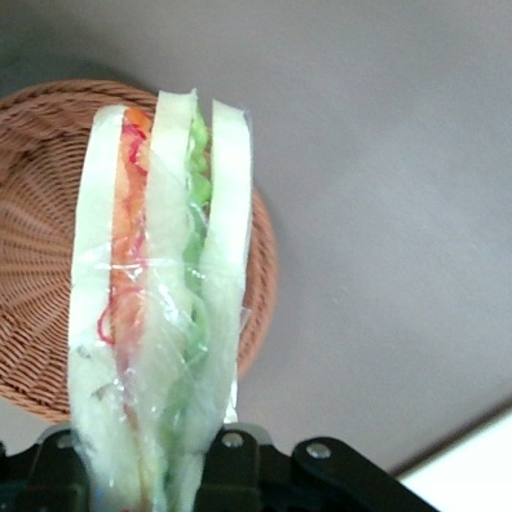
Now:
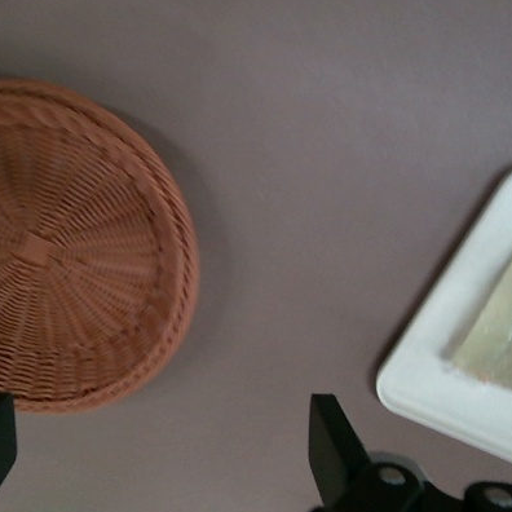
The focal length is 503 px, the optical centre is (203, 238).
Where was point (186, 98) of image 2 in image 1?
[309, 183]
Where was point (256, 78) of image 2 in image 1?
[381, 194]
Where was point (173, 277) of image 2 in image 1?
hidden
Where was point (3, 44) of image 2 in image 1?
[161, 56]
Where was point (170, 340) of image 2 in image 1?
hidden
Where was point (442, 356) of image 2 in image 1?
hidden
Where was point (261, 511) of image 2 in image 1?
out of view
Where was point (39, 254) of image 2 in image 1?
hidden
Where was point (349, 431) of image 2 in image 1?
on the gripper
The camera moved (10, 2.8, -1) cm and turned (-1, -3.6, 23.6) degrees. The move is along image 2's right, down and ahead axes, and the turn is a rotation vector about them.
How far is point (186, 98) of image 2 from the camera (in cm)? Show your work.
Same point in image 1: (309, 183)
Lens distortion: small
Corrected for the turn = (309, 183) rotated by (1, 3.6, -23.6) degrees = (309, 129)
Shift in x = 309 - 186 = 123 px
Pixels from centre = 309 - 203 = 106 px
Depth = (focal length * move right - pixels from centre * move ahead) / shift = (503 * 10 - 106 * (-1)) / 123 = (5030 - (-106)) / 123 = 5136 / 123 = 41.8 cm
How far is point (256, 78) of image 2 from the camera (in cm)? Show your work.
Same point in image 1: (381, 194)
Lens distortion: small
Corrected for the turn = (381, 194) rotated by (1, 3.6, -23.6) degrees = (382, 108)
Shift in x = 382 - 256 = 126 px
Pixels from centre = 382 - 203 = 179 px
Depth = (focal length * move right - pixels from centre * move ahead) / shift = (503 * 10 - 179 * (-1)) / 126 = (5030 - (-179)) / 126 = 5209 / 126 = 41.3 cm
